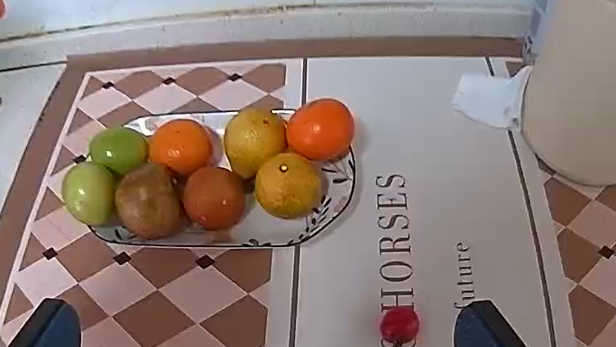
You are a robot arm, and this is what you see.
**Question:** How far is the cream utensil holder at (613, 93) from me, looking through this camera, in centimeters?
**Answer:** 35.7 centimeters

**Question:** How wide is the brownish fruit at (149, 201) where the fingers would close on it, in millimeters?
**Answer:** 56 millimeters

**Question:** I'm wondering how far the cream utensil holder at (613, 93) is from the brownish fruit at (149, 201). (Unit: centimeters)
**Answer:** 41.4 centimeters

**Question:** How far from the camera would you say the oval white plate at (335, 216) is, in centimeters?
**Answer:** 43.2 centimeters

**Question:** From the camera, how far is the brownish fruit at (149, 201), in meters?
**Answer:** 0.425 meters

